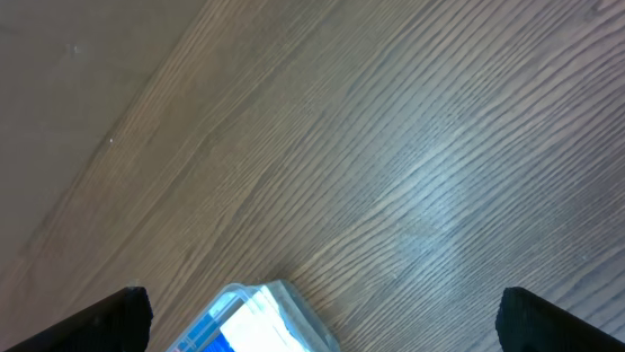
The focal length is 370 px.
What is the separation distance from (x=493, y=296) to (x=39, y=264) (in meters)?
0.740

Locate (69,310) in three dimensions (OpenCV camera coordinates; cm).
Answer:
(-41.1, 22.7, 62.0)

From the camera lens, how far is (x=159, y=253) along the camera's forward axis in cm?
53.6

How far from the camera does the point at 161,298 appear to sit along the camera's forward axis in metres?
0.529

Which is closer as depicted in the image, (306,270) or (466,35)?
(466,35)

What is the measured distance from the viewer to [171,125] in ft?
1.768

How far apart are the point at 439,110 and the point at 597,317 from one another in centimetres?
22.9

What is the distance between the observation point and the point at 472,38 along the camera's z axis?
1.184 ft

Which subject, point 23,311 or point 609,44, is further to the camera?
point 23,311

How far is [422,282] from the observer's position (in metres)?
0.371

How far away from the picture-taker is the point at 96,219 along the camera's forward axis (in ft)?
1.978

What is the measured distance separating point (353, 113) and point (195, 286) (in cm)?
31.5

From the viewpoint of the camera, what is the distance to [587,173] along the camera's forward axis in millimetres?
314

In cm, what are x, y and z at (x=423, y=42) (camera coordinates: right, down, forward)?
(11.8, -14.1, 38.2)

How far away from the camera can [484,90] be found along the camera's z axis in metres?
0.354

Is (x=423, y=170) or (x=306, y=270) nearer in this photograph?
(x=423, y=170)

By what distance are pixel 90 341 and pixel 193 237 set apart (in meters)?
0.455
